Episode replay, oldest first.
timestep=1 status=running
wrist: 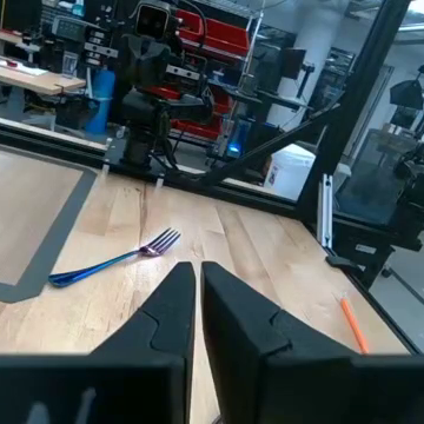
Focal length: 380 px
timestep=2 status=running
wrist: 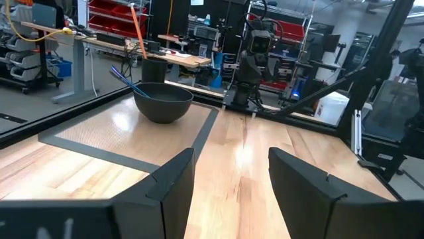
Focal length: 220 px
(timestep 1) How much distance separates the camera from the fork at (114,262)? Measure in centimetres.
Approx. 44.4 centimetres
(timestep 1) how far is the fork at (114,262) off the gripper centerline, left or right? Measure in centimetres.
Left 6.9 centimetres
